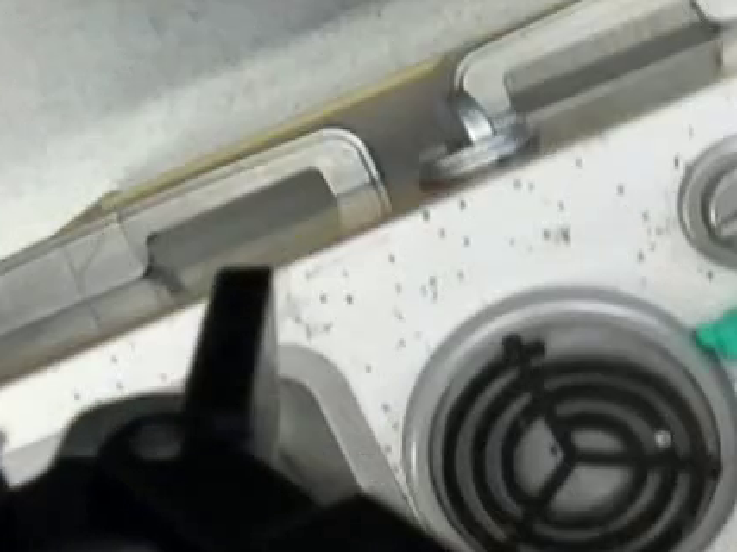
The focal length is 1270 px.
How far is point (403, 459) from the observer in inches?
20.43

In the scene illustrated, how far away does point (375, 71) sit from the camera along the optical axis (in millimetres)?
1050

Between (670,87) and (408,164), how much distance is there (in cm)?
13.3

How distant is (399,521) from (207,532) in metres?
0.015

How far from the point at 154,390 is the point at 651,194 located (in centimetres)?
21.4

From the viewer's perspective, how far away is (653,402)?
1.636ft

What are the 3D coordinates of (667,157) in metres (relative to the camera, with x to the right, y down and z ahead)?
(0.115, -0.046, 0.480)

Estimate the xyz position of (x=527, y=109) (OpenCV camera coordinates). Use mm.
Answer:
(74, -78, 581)

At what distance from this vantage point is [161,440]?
11.6cm

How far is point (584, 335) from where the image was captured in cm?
49.7

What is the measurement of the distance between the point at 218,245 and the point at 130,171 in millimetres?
481

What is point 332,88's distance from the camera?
105.9 cm

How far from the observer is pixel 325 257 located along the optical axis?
49.9 cm

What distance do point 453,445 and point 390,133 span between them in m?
0.188

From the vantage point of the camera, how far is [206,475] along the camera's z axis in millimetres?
111

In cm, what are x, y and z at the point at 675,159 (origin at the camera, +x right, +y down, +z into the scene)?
(11.8, -4.5, 48.0)

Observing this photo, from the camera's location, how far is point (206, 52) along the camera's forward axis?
3.499 feet

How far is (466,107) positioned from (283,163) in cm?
13.9
